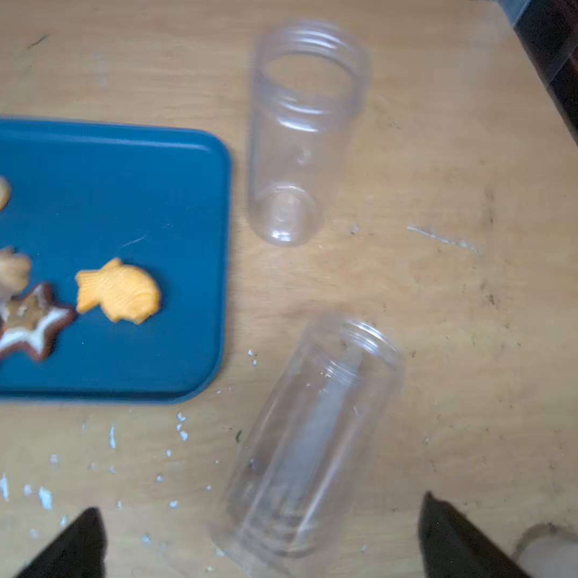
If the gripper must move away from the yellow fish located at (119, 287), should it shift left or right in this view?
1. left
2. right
2.
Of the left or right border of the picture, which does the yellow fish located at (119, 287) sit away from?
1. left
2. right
2.
